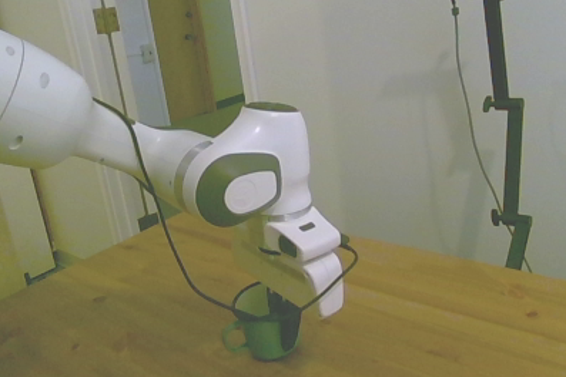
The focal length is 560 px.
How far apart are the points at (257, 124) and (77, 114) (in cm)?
21.6
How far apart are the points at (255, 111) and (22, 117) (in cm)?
26.9
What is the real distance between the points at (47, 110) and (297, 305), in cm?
43.1
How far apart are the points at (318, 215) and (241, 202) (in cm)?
13.2
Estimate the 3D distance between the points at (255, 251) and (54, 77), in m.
0.389
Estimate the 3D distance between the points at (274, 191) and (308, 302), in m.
0.153
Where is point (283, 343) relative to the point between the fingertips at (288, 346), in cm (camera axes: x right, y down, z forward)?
-0.8, -0.7, -1.0
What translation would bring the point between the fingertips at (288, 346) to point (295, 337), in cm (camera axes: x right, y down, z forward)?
1.0, -1.5, -0.9
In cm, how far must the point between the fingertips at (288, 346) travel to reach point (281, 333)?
2.7
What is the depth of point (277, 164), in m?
0.640
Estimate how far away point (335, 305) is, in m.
0.675
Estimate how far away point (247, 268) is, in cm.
79.1
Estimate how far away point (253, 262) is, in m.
0.774
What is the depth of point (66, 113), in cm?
47.8
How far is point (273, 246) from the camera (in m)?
0.687
